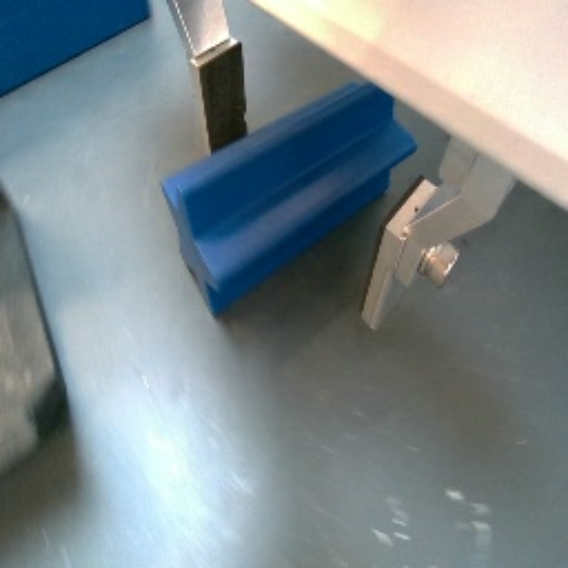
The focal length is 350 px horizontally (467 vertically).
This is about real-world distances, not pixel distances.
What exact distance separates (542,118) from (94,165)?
0.590ft

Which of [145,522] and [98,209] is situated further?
[98,209]

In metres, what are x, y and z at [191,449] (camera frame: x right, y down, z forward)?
(-0.029, 0.042, 0.116)

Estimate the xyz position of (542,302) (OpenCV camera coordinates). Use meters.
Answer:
(0.116, 0.006, 0.150)

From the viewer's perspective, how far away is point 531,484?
117 mm

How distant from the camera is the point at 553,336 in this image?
0.14 m

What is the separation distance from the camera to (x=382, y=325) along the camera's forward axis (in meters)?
0.14

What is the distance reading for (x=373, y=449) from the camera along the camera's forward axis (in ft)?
0.39

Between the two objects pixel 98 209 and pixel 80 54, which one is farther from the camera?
pixel 80 54

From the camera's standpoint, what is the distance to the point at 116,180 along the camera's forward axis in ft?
0.55

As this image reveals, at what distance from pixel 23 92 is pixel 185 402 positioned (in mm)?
174

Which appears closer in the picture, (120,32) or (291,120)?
(291,120)

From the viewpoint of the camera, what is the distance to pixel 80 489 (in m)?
0.11

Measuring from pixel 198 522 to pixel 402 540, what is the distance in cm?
6.4

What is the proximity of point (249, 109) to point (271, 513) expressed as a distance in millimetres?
158

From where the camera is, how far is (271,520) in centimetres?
10.8

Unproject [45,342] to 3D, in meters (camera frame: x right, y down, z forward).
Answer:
(-0.083, 0.016, 0.122)

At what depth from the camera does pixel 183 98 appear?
0.20 metres

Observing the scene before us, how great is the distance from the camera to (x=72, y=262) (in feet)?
0.48

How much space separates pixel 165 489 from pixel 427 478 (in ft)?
0.28

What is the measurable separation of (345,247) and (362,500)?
0.08 metres

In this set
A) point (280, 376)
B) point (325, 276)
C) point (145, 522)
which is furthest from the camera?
point (325, 276)

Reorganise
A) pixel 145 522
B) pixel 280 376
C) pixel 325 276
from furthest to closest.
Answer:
pixel 325 276 > pixel 280 376 > pixel 145 522
